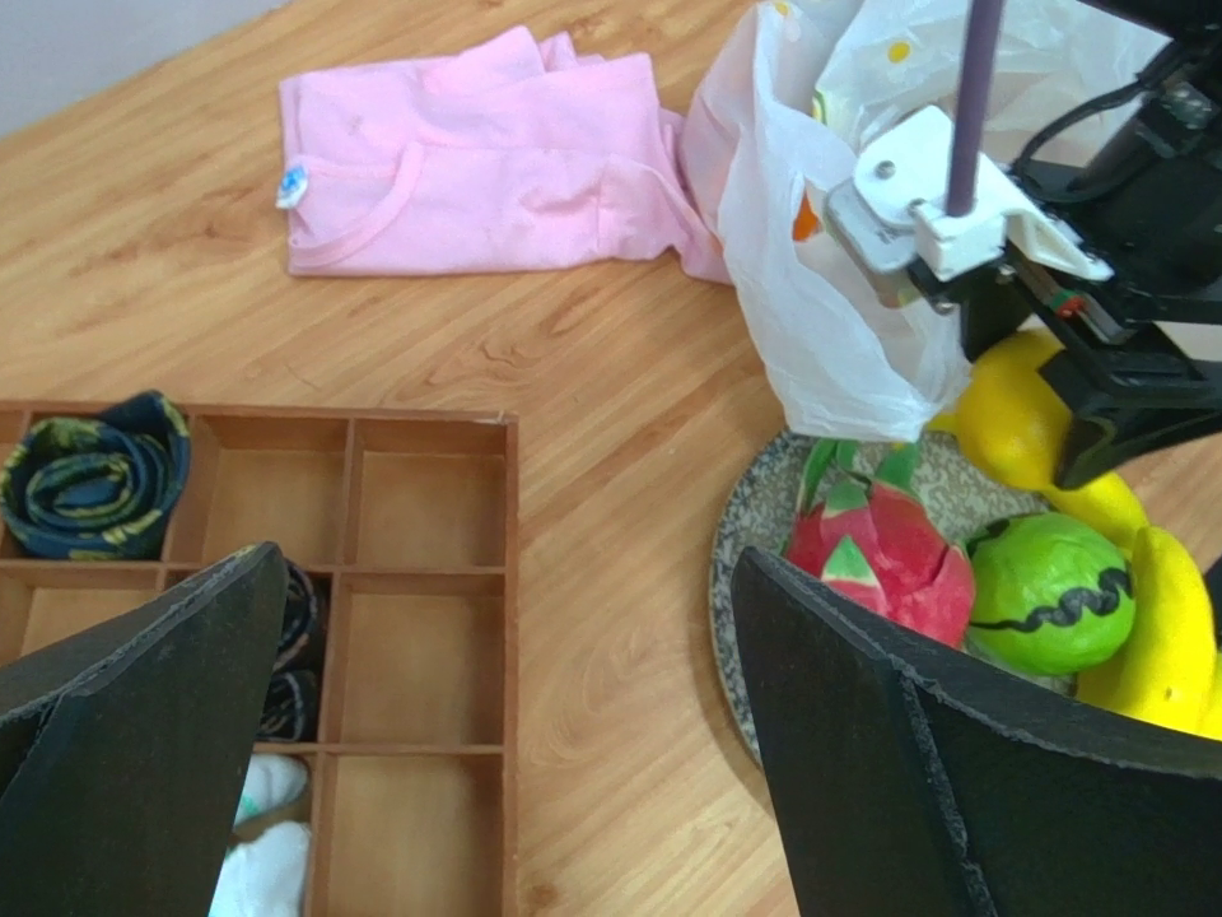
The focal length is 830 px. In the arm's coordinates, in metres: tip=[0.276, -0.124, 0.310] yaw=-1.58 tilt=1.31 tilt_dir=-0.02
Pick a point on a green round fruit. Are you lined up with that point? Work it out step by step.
Green round fruit: at (1052, 615)
Going straight down, the gripper lands at: (495, 742)
Gap right in the picture ~ 0.259 m
Gap up in the picture ~ 0.054 m
Picture right, in the arm's axes = (cos(yaw), sin(yaw)) = (cos(-1.58), sin(-1.58)) = (-0.009, -1.000)
Picture up, in the arm's axes = (-sin(yaw), cos(yaw)) = (1.000, -0.009)
Move = gap right * picture right + gap up * picture up = 0.259 * (-0.009, -1.000) + 0.054 * (1.000, -0.009) = (0.052, -0.259) m
Target = tip + move = (0.276, -0.124) + (0.052, -0.259) = (0.328, -0.383) m
Length of the move = sqrt(0.052**2 + (-0.259)**2) = 0.264 m
Lined up (within 0.02 m)? 0.264 >= 0.02, so no
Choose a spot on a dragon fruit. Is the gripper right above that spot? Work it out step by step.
Dragon fruit: at (871, 545)
Going straight down, the gripper lands at: (495, 742)
Gap right in the picture ~ 0.168 m
Gap up in the picture ~ 0.081 m
Picture right, in the arm's axes = (cos(yaw), sin(yaw)) = (cos(-1.58), sin(-1.58)) = (-0.009, -1.000)
Picture up, in the arm's axes = (-sin(yaw), cos(yaw)) = (1.000, -0.009)
Move = gap right * picture right + gap up * picture up = 0.168 * (-0.009, -1.000) + 0.081 * (1.000, -0.009) = (0.079, -0.169) m
Target = tip + move = (0.276, -0.124) + (0.079, -0.169) = (0.355, -0.293) m
Length of the move = sqrt(0.079**2 + (-0.169)**2) = 0.187 m
Lined up (within 0.02 m)? 0.187 >= 0.02, so no
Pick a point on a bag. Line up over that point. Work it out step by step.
Bag: at (848, 61)
Going straight down, the gripper lands at: (495, 742)
Gap right in the picture ~ 0.196 m
Gap up in the picture ~ 0.364 m
Picture right, in the arm's axes = (cos(yaw), sin(yaw)) = (cos(-1.58), sin(-1.58)) = (-0.009, -1.000)
Picture up, in the arm's axes = (-sin(yaw), cos(yaw)) = (1.000, -0.009)
Move = gap right * picture right + gap up * picture up = 0.196 * (-0.009, -1.000) + 0.364 * (1.000, -0.009) = (0.362, -0.199) m
Target = tip + move = (0.276, -0.124) + (0.362, -0.199) = (0.638, -0.323) m
Length of the move = sqrt(0.362**2 + (-0.199)**2) = 0.413 m
Lined up already (within 0.02 m)? 0.413 >= 0.02, so no
